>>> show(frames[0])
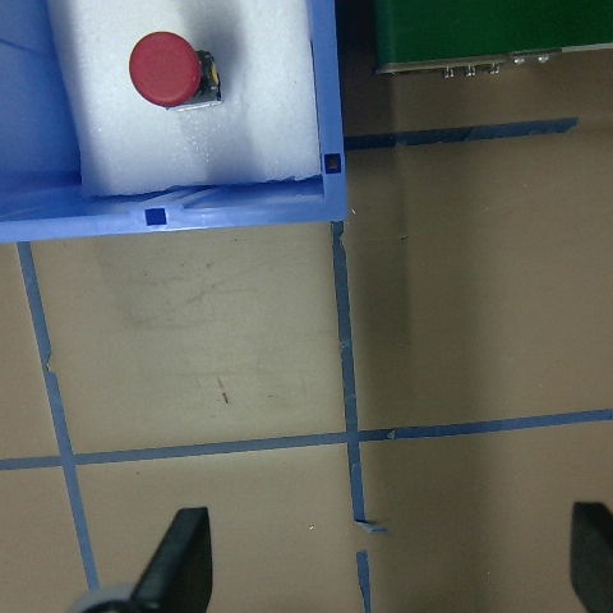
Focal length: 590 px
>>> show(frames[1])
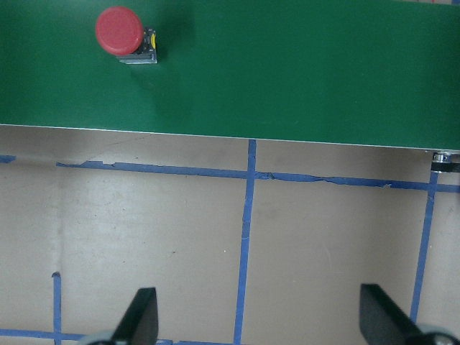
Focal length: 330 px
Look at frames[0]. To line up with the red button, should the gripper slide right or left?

Left.

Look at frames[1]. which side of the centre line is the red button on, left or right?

Left.

